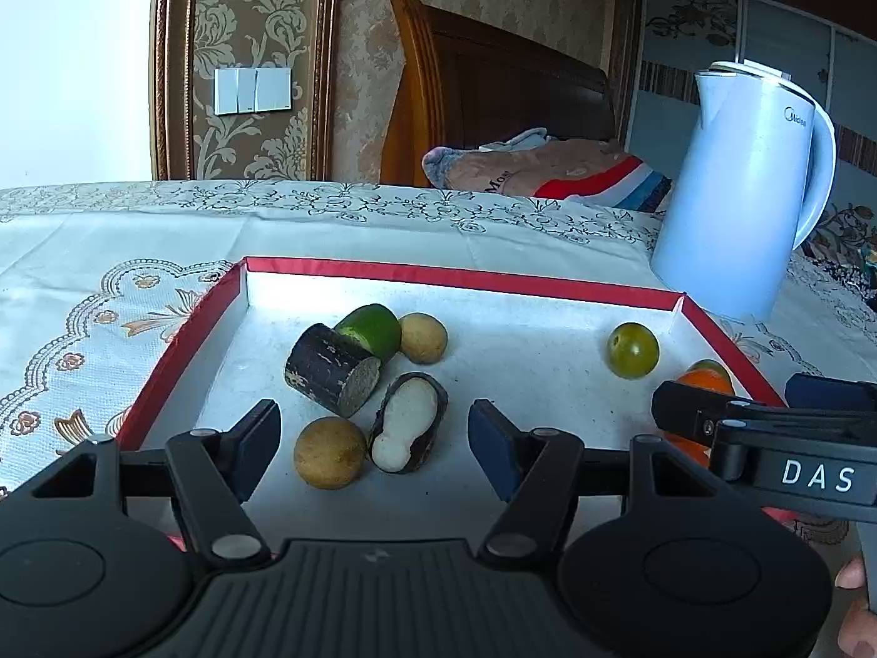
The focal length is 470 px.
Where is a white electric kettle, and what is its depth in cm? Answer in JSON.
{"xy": [743, 193], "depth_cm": 31.3}
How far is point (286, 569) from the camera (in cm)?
5.5
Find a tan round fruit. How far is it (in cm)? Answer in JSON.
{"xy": [330, 453], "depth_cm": 17.0}
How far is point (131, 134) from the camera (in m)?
0.719
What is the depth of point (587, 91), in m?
2.003
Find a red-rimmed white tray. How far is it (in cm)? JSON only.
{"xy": [443, 275], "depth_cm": 29.2}
